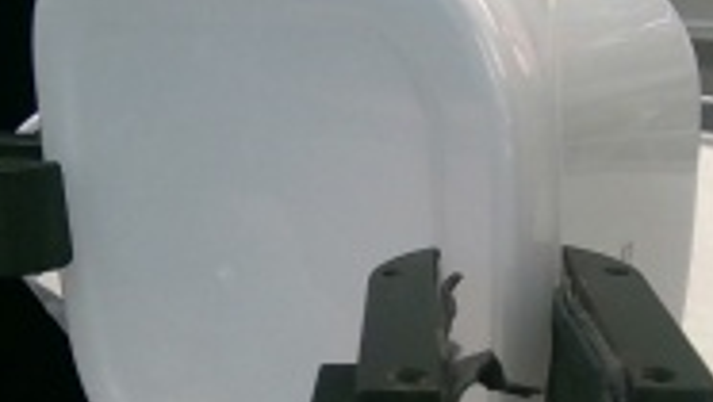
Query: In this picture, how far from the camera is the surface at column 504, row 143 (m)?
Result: 0.099 m.
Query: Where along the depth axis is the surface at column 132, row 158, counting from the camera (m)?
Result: 0.185 m.
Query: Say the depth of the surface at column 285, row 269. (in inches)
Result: 6.4 in.
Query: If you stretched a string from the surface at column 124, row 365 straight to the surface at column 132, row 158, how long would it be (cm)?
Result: 5.7 cm.
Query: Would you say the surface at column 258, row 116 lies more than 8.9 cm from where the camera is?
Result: Yes.
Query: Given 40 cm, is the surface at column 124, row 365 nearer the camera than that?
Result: Yes.
